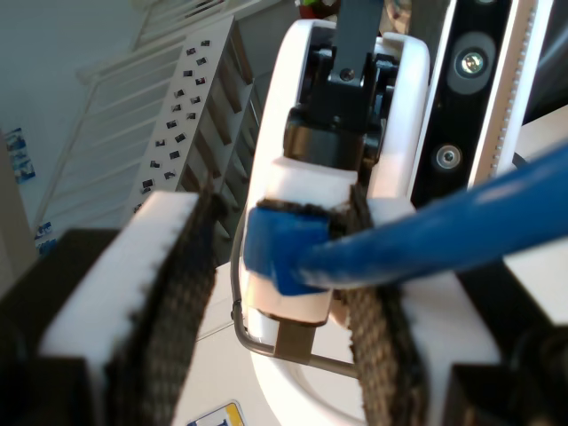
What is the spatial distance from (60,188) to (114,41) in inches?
40.87

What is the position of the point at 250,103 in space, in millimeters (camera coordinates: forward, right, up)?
(4400, -324, 877)

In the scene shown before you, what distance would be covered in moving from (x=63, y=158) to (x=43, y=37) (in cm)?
80.0

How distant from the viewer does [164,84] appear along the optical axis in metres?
3.564

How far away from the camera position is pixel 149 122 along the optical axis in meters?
3.474

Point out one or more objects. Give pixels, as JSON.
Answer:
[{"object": "cable", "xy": [426, 235]}, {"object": "plug", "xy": [275, 245]}]

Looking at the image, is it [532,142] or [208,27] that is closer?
[532,142]

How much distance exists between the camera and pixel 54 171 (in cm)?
340.9

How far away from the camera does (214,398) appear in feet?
4.562

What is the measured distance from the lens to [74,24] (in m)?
3.514

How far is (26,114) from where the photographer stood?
3479 mm

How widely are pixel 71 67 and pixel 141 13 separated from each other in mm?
581

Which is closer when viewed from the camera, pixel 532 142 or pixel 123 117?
pixel 532 142

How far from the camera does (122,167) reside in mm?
3350

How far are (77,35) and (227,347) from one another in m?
2.862

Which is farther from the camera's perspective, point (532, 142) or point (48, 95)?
point (48, 95)

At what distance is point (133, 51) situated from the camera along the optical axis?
359.8 cm

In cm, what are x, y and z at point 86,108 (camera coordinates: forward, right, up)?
(351.9, -131.9, 66.3)
